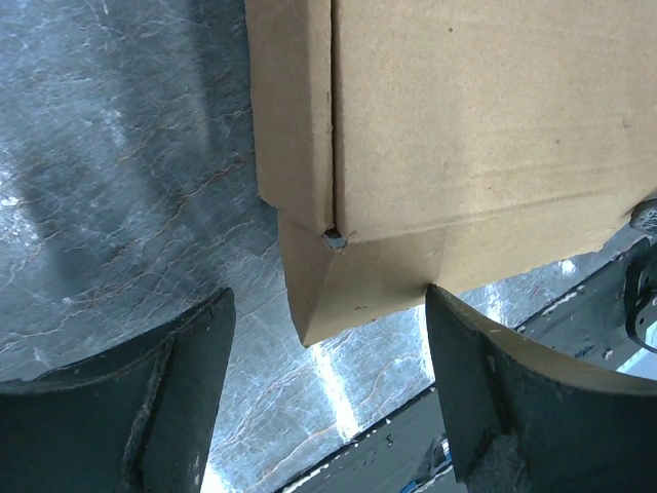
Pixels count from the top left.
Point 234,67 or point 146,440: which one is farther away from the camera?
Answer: point 234,67
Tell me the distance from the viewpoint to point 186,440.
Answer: 100 millimeters
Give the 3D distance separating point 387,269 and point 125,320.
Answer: 91 millimeters
